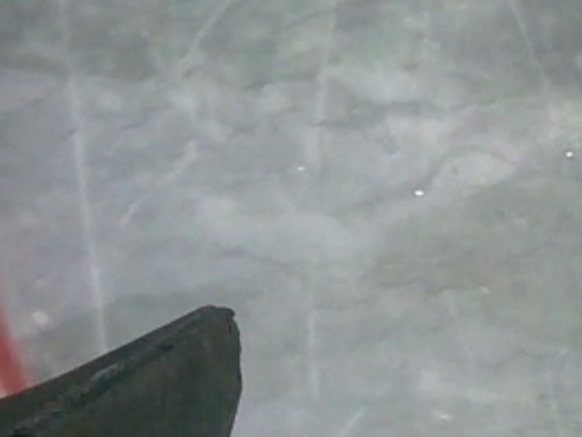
Q1. how far away is pixel (473, 196) from the camera in this shot
Use cm. Roughly is fine. Number only.
A1. 19

Q2. Is pixel (99, 131) nearer to the camera than pixel (491, 54), or the other way round?
A2. pixel (491, 54)

Q3. Tell me how far it is between pixel (568, 121) and pixel (576, 333). Use cm. Roughly is fine. Number only.
A3. 5

Q4. How far away from the viewer does pixel (568, 121) sit? Use cm. Roughly is fine. Number only.
A4. 17

Q5. Distance of pixel (576, 333) from the lens? Use cm. Roughly is fine. Number only.
A5. 19

Q6. Pixel (473, 31) closer than 40 centimetres to the lens? True or false?
A6. True

Q7. How far away does pixel (553, 363) sit from the point where this was shot? Use cm. Roughly is fine. Number only.
A7. 20

